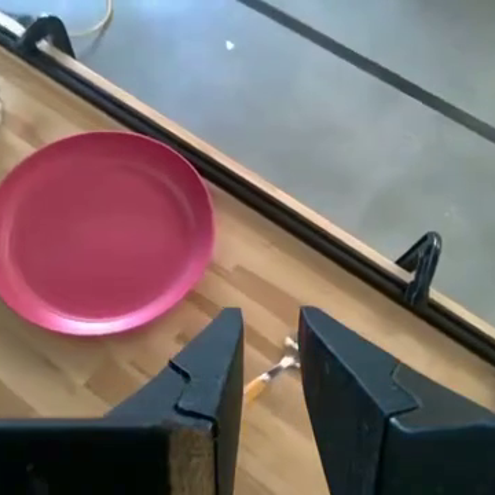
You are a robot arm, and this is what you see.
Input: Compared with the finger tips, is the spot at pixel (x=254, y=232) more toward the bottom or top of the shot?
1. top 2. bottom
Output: 1
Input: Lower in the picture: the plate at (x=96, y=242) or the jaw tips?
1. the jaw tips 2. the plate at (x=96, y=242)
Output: 1
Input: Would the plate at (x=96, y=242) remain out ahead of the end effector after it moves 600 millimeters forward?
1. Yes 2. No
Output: 2
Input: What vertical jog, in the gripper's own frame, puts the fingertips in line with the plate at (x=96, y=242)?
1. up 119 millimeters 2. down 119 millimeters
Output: 2
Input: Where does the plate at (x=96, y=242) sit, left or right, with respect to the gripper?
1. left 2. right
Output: 1
